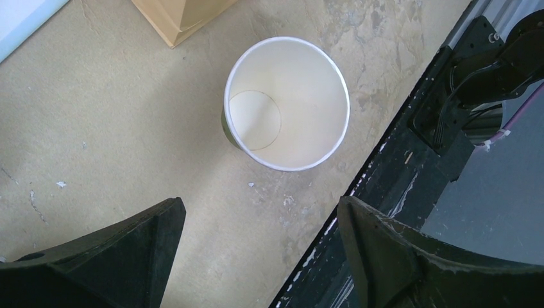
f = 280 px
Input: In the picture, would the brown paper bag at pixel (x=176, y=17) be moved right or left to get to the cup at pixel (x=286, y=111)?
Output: Right.
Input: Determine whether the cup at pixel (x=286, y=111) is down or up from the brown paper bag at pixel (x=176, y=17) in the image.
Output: Down.
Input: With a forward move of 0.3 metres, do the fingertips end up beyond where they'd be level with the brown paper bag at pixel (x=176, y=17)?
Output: Yep.
